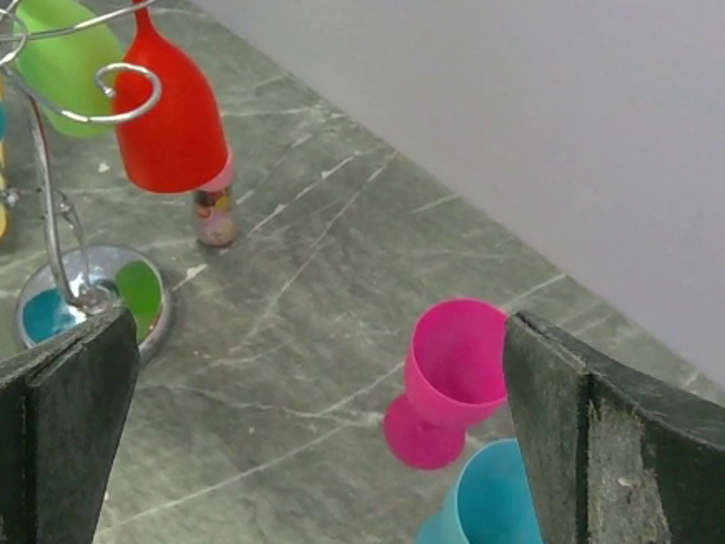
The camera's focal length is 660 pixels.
<question>Is pixel x=285, y=315 further away from the camera than pixel x=426, y=536? Format: JSON</question>
<answer>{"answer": true}</answer>
<question>checking depth order, pixel x=30, y=298 or pixel x=689, y=72 nearer the camera? Format: JSON</question>
<answer>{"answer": "pixel x=689, y=72"}</answer>
<question>Pixel x=366, y=225 vs pixel x=260, y=504, which is nearer the lens? Format: JSON</question>
<answer>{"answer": "pixel x=260, y=504"}</answer>
<question>What's the length of the vector from pixel x=689, y=72 to pixel x=366, y=225 (inches)? Format: JSON</question>
<answer>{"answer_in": 13.7}</answer>
<question>Checking: how far is pixel x=426, y=536 from pixel x=30, y=298 (inches)? Format: JSON</question>
<answer>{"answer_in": 16.4}</answer>
